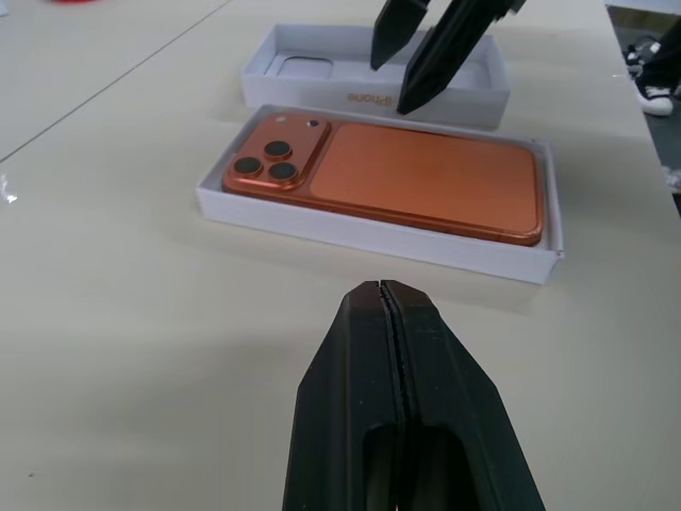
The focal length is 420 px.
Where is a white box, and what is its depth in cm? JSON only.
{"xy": [512, 261], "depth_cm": 18.8}
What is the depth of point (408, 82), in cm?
25.2
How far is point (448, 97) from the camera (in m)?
0.271
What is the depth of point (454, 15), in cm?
22.3
